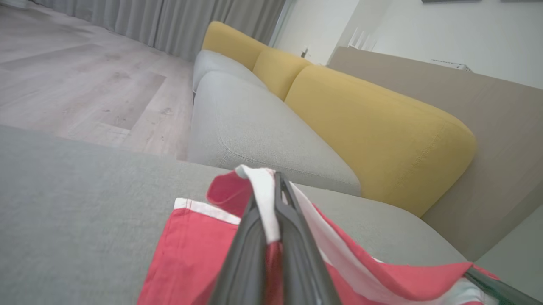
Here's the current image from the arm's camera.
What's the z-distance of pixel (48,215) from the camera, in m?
Approx. 0.171 m
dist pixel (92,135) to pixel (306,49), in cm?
Approx. 200.3 cm
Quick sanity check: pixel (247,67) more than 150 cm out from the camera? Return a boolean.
True
